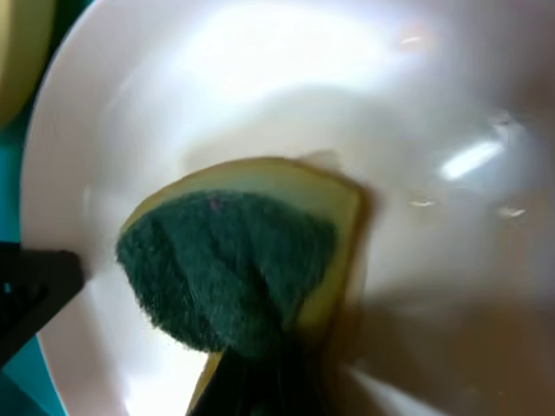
**Question:** From the camera's point of view, is the plate at pixel (391, 125) or the spot at (27, 17) farther away?
A: the plate at pixel (391, 125)
B: the spot at (27, 17)
**Answer:** B: the spot at (27, 17)

**Question:** the spot at (154, 136) further than 200 mm from cam
A: Yes
B: No
**Answer:** B: No

**Question:** From where the camera sits, does the spot at (105, 31) lie nearer than the spot at (388, 18)?
A: No
B: Yes
**Answer:** A: No

**Question:** How far into the scene is the spot at (499, 126), counting from the camera?
A: 169 mm
B: 37 mm
C: 79 mm
**Answer:** C: 79 mm

**Question:** Depth-wise, which is further back, the spot at (410, 154) or the spot at (217, 110)?
A: the spot at (410, 154)
B: the spot at (217, 110)
**Answer:** B: the spot at (217, 110)

